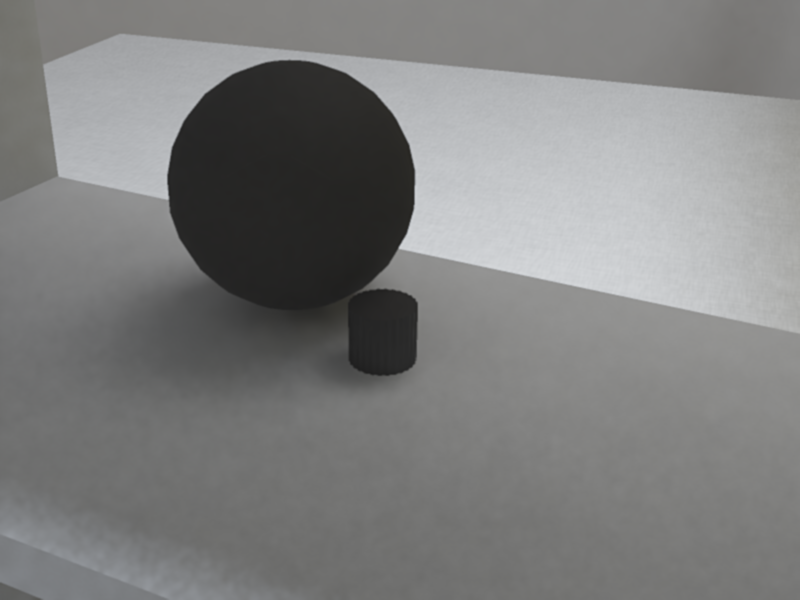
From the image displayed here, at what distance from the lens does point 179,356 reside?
270 mm

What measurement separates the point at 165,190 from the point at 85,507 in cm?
83.0

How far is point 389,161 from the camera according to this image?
0.872 feet

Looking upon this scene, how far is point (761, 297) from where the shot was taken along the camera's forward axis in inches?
32.75

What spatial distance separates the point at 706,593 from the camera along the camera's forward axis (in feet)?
0.64

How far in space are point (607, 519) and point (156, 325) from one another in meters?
0.13

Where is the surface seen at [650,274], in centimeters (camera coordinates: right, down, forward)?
(20.6, -2.1, 86.6)

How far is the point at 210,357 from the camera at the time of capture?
0.885 ft

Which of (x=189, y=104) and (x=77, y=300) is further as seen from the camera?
(x=189, y=104)

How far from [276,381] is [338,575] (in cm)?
7.2

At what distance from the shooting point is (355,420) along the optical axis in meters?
0.24

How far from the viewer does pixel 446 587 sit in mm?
196

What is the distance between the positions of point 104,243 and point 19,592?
16.6 centimetres

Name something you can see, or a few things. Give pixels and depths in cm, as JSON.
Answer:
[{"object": "ball", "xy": [291, 185], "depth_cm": 25.2}]

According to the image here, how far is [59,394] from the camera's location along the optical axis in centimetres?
25.3

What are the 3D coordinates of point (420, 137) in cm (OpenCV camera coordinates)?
(2.3, -18.1, 117.3)

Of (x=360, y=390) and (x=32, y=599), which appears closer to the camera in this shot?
(x=360, y=390)

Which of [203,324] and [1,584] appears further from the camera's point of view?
[1,584]
